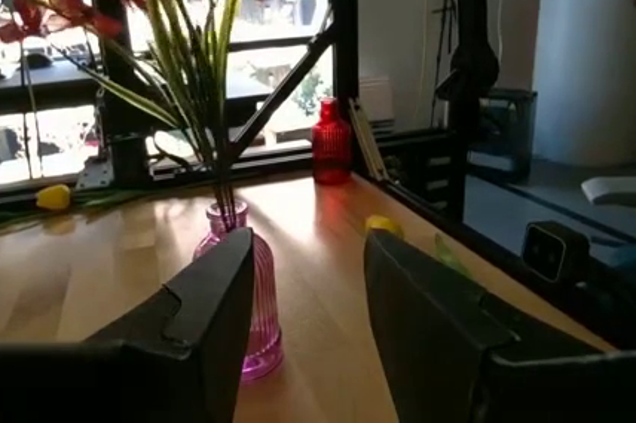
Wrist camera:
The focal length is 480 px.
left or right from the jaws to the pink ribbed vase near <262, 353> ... Left
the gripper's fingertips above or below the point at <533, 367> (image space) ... Above
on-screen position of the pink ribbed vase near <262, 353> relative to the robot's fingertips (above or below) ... Below
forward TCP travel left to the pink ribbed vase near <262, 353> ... 19 centimetres
